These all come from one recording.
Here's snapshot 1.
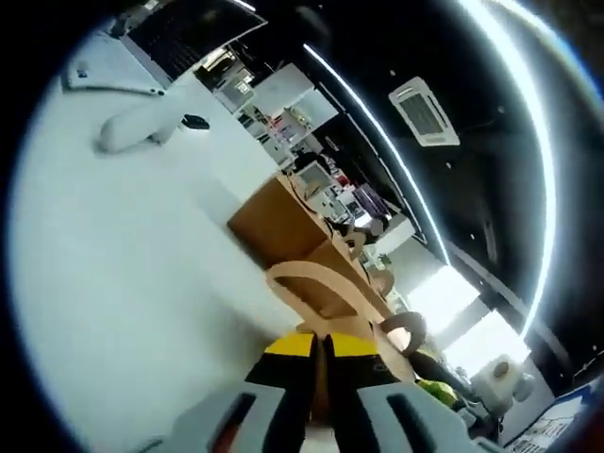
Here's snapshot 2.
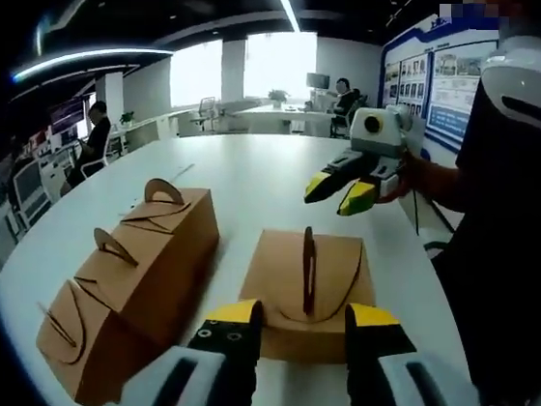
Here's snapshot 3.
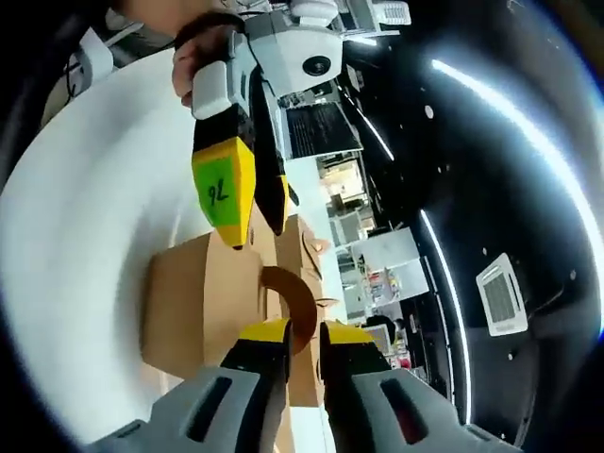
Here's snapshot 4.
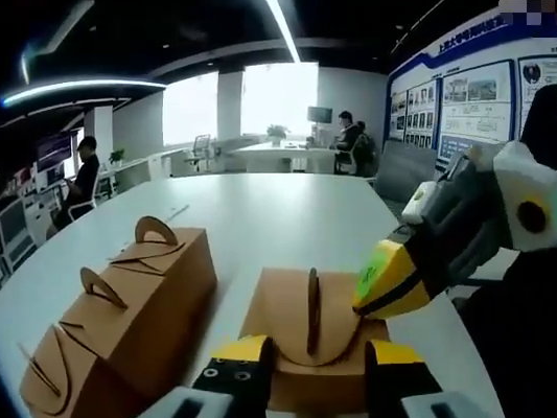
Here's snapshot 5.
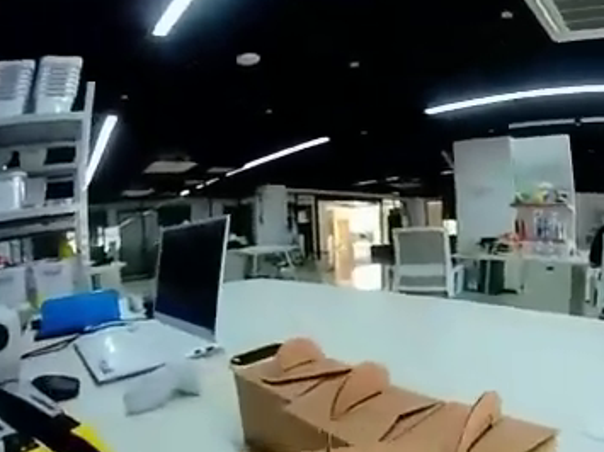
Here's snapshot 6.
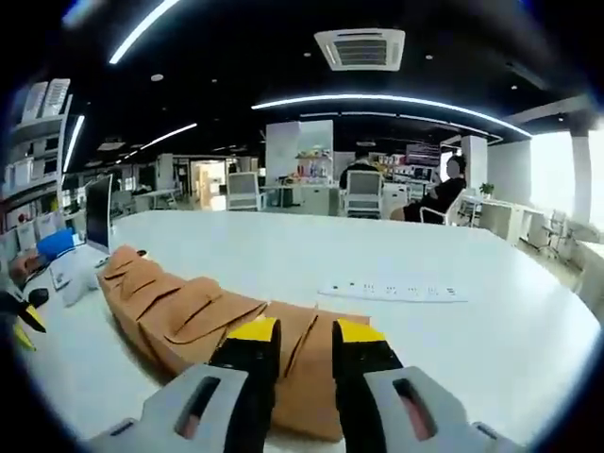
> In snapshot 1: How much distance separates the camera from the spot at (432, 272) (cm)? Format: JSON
{"estimate_cm": 469}
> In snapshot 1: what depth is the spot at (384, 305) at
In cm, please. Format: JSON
{"estimate_cm": 29}
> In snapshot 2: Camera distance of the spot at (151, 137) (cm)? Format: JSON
{"estimate_cm": 339}
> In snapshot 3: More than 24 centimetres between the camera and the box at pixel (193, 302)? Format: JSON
{"estimate": false}
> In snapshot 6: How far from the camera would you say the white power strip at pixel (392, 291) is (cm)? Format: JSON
{"estimate_cm": 32}
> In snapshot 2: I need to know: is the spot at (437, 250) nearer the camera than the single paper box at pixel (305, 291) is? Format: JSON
{"estimate": false}
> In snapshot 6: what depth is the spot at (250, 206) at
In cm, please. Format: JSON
{"estimate_cm": 260}
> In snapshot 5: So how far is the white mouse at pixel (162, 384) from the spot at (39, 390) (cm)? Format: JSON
{"estimate_cm": 22}
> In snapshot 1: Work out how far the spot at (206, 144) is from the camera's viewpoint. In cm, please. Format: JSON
{"estimate_cm": 30}
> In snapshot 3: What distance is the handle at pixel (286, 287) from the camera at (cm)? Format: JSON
{"estimate_cm": 15}
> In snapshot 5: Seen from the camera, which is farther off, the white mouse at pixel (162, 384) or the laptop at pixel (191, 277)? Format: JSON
{"estimate": "laptop"}
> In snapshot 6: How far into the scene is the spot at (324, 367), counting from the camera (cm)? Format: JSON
{"estimate_cm": 10}
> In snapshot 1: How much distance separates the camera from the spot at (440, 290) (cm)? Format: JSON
{"estimate_cm": 422}
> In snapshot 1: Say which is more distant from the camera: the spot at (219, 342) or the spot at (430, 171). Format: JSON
{"estimate": "spot at (430, 171)"}
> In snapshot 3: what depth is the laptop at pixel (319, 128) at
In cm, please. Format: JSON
{"estimate_cm": 64}
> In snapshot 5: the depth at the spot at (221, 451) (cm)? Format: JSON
{"estimate_cm": 31}
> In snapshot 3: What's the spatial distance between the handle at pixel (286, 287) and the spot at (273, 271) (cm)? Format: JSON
{"estimate_cm": 2}
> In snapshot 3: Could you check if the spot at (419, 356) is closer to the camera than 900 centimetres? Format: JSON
{"estimate": true}
